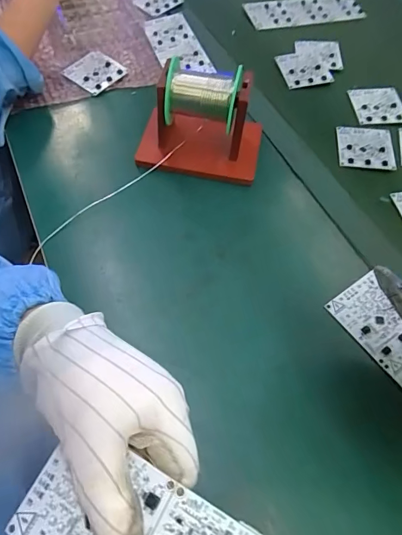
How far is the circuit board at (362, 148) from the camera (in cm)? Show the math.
Endpoints: (337, 146), (393, 150)
Actual size ≈ 7.3 cm
Apparent size = √((393 − 337)² + (150 − 146)²) = 56 px
Focal length ≈ 390 px
Distance from the camera = focal length × actual size ÷ apparent size = 390 × 7.3 ÷ 56 = 50.8 cm
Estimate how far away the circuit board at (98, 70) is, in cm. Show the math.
Endpoints: (62, 74), (127, 72)
Actual size ≈ 9.0 cm
Apparent size = √((127 − 62)² + (74 − 72)²) = 65 px
Distance from the camera = focal length × actual size ÷ apparent size = 390 × 9.0 ÷ 65 = 54.0 cm
